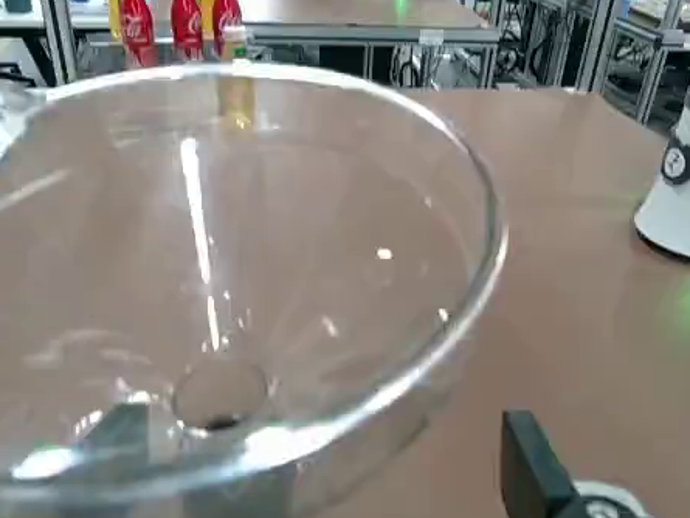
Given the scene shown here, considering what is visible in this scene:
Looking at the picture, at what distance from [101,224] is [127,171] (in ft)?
0.072

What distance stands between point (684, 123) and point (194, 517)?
81.5cm

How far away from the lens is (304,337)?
8.41 inches

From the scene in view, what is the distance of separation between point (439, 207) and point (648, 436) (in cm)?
45.9

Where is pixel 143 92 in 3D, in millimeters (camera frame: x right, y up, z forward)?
(-75, 62, 222)

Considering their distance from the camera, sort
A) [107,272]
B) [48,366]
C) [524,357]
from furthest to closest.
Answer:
[524,357] > [107,272] > [48,366]

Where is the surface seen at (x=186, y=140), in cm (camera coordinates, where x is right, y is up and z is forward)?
(-6.0, 4.5, 22.7)

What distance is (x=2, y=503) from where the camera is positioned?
0.100 metres

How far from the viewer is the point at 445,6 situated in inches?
88.68

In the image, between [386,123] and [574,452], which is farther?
[574,452]

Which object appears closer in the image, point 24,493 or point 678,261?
point 24,493

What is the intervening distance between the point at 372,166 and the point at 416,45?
1.882 metres

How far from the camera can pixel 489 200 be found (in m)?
0.166

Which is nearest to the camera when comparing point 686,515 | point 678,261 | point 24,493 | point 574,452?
point 24,493

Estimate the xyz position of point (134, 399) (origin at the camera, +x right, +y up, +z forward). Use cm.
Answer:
(-6.9, -4.6, 20.2)

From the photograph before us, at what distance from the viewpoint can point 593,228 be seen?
850 mm

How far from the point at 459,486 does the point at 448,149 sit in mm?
378

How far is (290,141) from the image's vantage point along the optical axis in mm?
225

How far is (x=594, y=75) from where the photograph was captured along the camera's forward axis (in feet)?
4.923

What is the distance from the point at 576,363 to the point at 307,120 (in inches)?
19.37

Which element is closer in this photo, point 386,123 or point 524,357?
point 386,123

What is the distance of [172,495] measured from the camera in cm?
10.6

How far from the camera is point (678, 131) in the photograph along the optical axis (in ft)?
2.498
